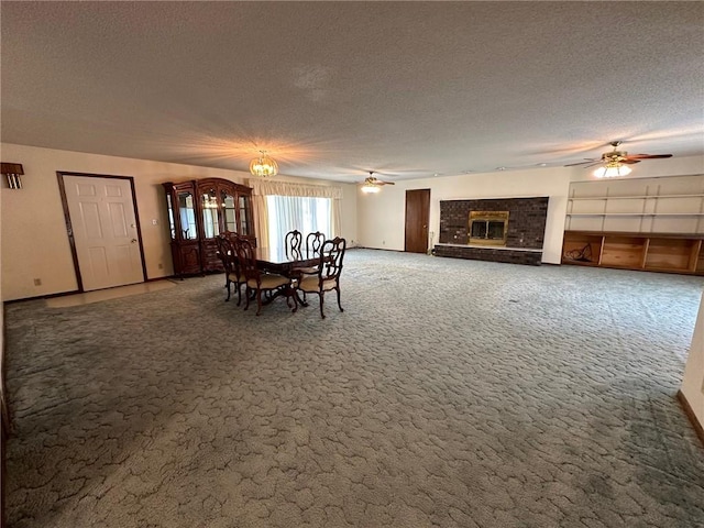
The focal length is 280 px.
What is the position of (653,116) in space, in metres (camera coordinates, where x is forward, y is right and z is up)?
(2.92, 3.15, 1.54)

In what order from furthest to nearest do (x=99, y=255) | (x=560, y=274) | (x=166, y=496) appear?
(x=560, y=274), (x=99, y=255), (x=166, y=496)

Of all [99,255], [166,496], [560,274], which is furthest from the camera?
[560,274]

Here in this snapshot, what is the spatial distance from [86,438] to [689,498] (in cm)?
321

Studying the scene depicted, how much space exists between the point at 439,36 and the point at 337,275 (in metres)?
2.71

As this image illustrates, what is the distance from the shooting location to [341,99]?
2.49 meters

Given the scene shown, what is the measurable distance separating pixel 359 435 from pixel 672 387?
242 centimetres

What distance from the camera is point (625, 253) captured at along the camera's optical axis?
20.6 feet

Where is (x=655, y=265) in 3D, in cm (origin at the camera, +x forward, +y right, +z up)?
(600, 649, -4)

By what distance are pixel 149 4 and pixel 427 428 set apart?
2.74 m

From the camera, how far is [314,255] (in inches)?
171

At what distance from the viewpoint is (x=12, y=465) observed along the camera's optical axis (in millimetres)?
1503

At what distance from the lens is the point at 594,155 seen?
193 inches

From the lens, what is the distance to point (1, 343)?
259 centimetres

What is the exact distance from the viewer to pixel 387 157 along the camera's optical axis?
5.02 metres

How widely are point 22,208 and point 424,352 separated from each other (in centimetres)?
593

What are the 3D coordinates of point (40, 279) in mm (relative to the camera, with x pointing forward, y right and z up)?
(4336, -4827, -247)

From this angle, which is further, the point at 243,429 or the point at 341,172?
the point at 341,172

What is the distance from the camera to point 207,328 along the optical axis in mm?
3254

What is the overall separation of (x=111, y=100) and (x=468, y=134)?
12.5 feet

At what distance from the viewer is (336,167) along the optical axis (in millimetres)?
6047

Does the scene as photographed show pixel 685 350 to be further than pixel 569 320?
No

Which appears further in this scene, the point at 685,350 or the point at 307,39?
the point at 685,350
